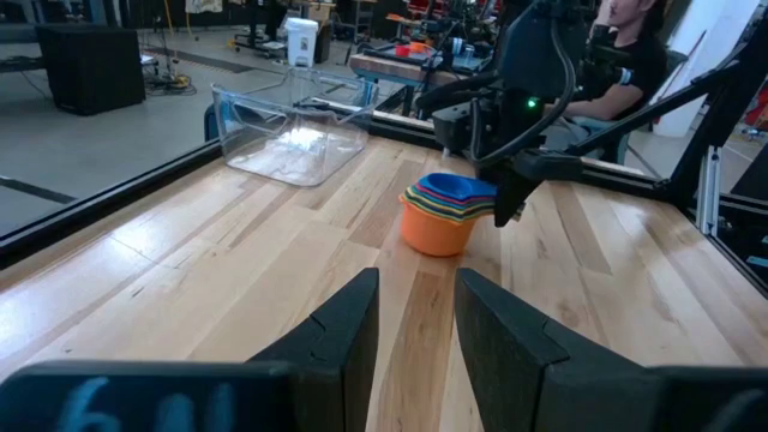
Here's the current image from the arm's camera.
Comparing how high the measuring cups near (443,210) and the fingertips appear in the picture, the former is higher.
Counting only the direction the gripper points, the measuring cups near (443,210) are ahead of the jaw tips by 27.2 centimeters.
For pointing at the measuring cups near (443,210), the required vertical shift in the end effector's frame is down.
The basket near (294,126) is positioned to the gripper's left.
